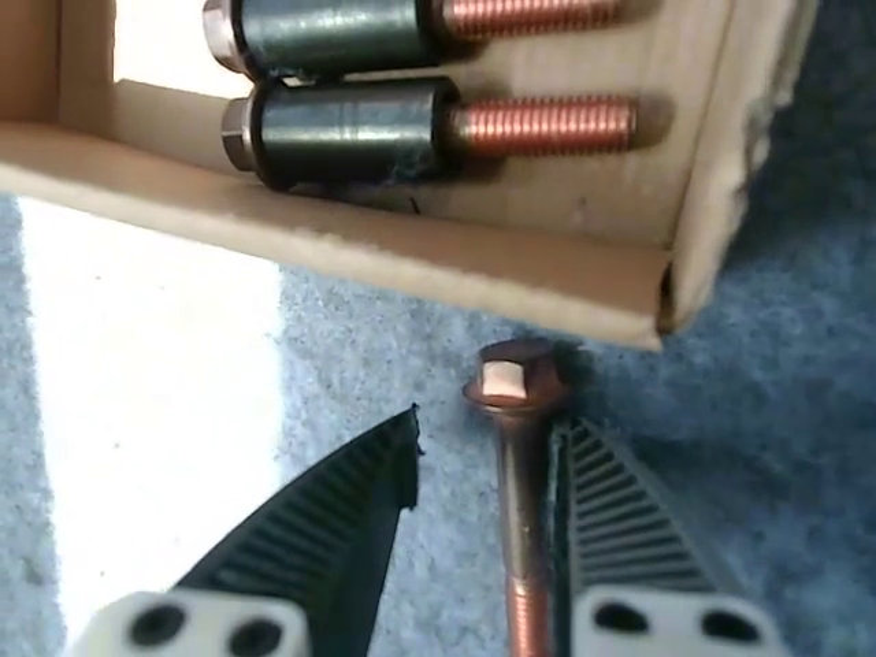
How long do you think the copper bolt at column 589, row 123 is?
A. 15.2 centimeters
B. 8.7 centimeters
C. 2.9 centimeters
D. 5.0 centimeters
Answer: C. 2.9 centimeters
